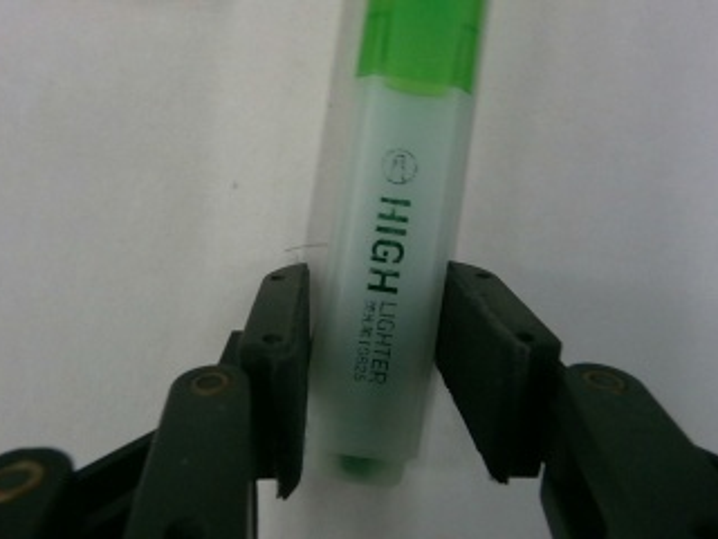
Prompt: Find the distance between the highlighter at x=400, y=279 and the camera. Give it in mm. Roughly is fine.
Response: 95

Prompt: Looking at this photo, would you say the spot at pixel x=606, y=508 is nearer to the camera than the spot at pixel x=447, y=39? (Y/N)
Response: Y

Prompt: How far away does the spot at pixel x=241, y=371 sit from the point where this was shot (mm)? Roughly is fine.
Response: 66

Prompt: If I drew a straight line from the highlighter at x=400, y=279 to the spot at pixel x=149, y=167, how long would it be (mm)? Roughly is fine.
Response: 64

